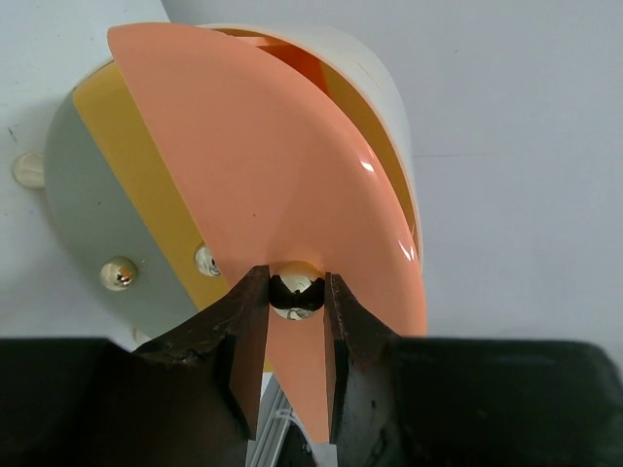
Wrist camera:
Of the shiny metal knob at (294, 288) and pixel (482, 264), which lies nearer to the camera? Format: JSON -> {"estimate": "shiny metal knob at (294, 288)"}
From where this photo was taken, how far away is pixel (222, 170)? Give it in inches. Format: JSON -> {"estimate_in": 5.8}
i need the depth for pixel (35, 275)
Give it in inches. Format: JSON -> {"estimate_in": 10.3}
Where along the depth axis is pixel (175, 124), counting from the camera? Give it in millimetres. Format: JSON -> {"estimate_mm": 143}
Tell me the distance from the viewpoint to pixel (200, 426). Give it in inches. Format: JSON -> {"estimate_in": 2.4}
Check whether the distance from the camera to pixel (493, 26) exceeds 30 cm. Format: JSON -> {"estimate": true}
